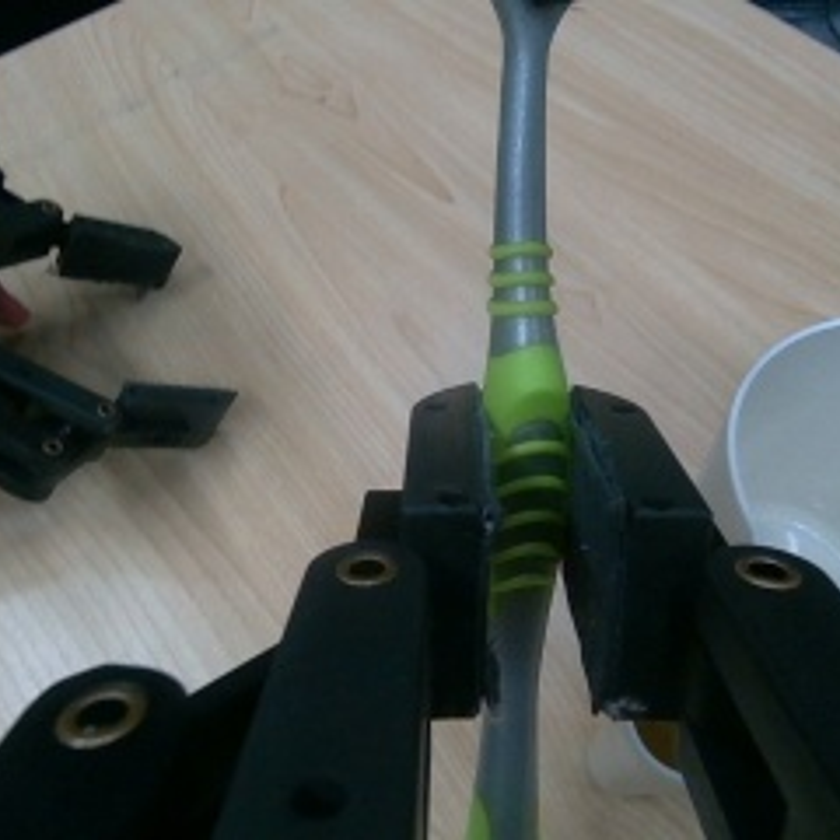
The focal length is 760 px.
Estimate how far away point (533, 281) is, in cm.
10.1
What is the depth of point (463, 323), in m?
0.29
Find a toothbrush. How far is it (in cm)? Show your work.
Pixel: (526, 407)
Edge pixels: (489, 419), (570, 421)
Span in pixels = sqrt((570 - 489)^2 + (421 - 419)^2) = 81 px
Actual span ≈ 1.0 cm
Distance from the camera = focal length * actual span / span in pixels = 760 * 1.0 / 81 = 9.4 cm
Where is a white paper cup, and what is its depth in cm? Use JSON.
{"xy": [635, 775], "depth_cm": 18.5}
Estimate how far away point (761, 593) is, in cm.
6.8
